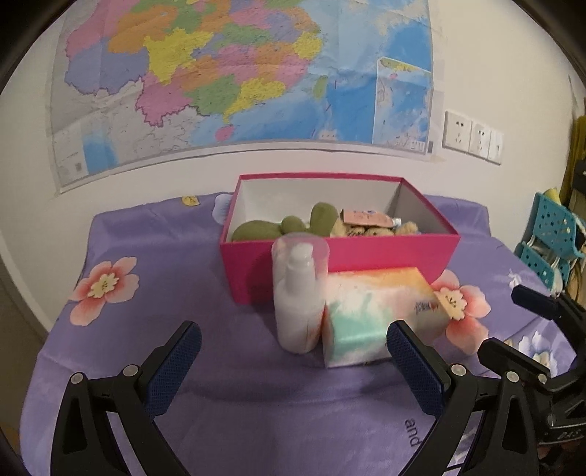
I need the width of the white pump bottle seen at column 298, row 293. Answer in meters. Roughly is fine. ~0.04 meters.
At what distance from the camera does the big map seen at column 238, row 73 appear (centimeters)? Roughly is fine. ~28 centimeters.
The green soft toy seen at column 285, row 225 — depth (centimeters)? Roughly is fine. ~24 centimeters.
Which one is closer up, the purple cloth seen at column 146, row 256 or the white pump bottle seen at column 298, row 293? The white pump bottle.
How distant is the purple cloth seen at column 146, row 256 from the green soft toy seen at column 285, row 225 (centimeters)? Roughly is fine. ~28 centimeters.
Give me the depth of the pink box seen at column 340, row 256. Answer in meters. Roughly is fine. ~0.23 meters.
